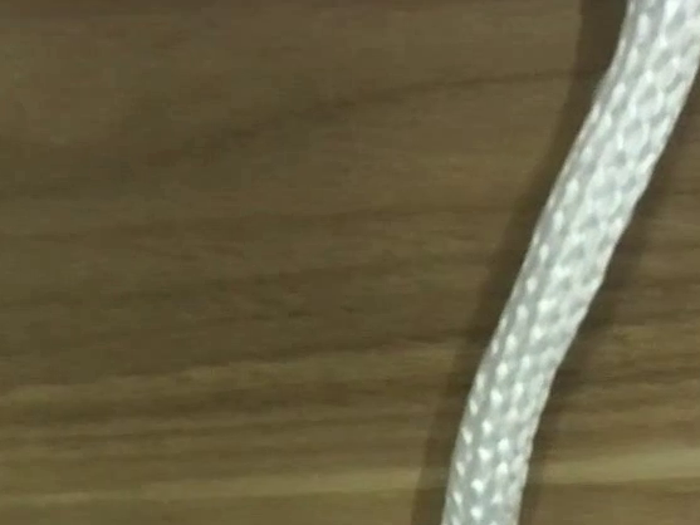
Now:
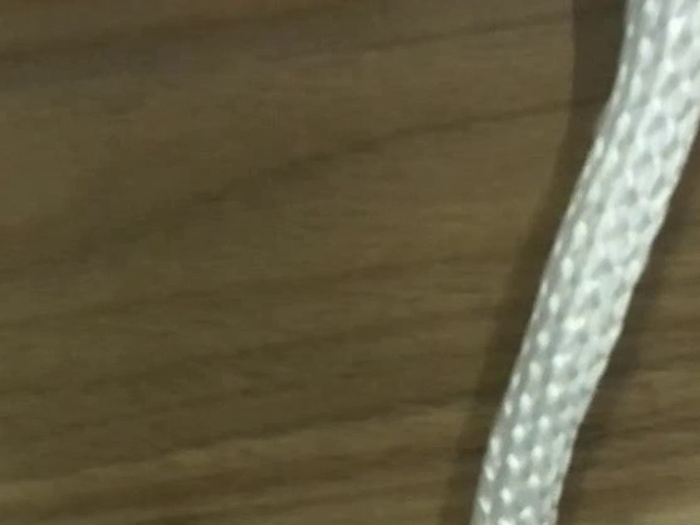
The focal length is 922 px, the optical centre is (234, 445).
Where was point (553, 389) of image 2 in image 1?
[537, 331]
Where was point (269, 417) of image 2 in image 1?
[278, 342]
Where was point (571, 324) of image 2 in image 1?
[557, 272]
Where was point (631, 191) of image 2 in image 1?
[620, 154]
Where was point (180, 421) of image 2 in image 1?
[197, 339]
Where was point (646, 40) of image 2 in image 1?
[645, 17]
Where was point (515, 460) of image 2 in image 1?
[499, 393]
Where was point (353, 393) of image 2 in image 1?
[357, 325]
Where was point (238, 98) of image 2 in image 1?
[273, 43]
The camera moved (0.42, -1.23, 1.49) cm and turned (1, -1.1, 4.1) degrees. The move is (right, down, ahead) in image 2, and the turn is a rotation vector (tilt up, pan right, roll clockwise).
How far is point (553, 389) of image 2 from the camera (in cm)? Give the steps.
In image 1: (537, 331)
Lens distortion: small
Corrected for the turn = (537, 331) rotated by (-1, 1.1, -4.1) degrees = (548, 325)
Disparity in y = 325 - 389 = -64 px
Pixels from centre = 325 - 445 = -120 px
Depth = (focal length × move down - pixels from centre × move ahead) / disparity = (922 × (-1.23) - (-120) × 1.49) / (-64) = (-1134.06 - (-178.8)) / (-64) = -955.26 / (-64) = 14.9 cm
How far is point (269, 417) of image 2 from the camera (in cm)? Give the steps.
In image 1: (278, 342)
Lens distortion: small
Corrected for the turn = (278, 342) rotated by (-1, 1.1, -4.1) degrees = (289, 355)
Disparity in y = 355 - 417 = -62 px
Pixels from centre = 355 - 445 = -90 px
Depth = (focal length × move down - pixels from centre × move ahead) / disparity = (922 × (-1.23) - (-90) × 1.49) / (-62) = (-1134.06 - (-134.1)) / (-62) = -999.96 / (-62) = 16.1 cm
